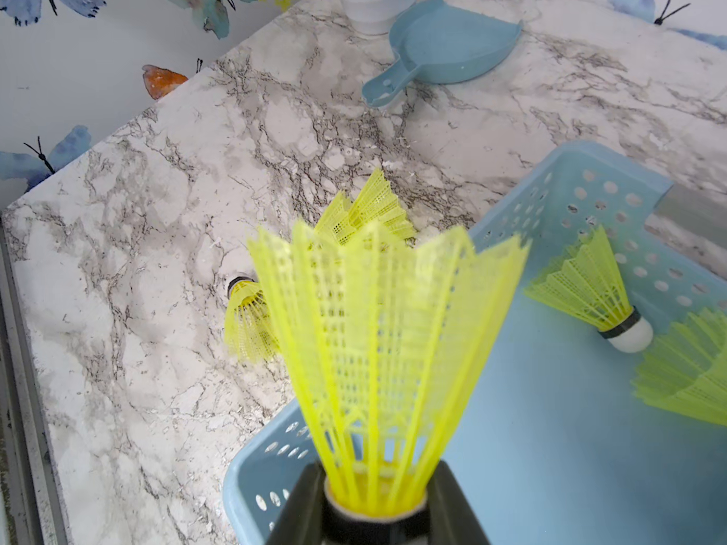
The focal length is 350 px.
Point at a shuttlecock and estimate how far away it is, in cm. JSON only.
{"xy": [579, 284], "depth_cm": 22.6}
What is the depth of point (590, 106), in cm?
34.1
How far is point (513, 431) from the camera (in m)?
0.238
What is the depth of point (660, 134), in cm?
31.4
